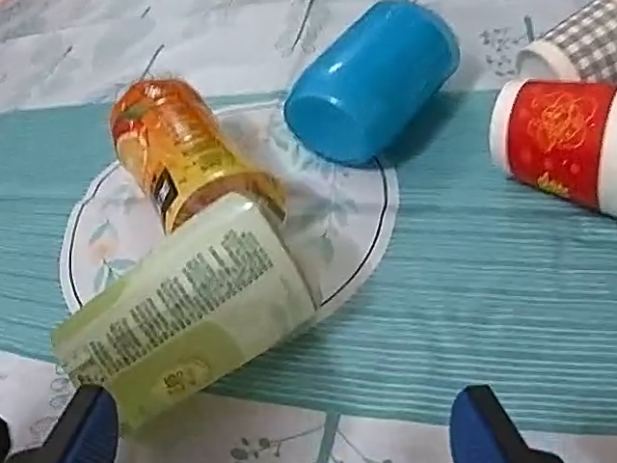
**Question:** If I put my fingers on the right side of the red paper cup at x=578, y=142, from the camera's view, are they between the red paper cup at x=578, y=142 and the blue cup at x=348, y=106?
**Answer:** no

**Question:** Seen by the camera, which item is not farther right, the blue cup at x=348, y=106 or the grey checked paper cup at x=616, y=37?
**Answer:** the blue cup

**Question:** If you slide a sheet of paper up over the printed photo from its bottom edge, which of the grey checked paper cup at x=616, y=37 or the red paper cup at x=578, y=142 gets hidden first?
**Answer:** the red paper cup

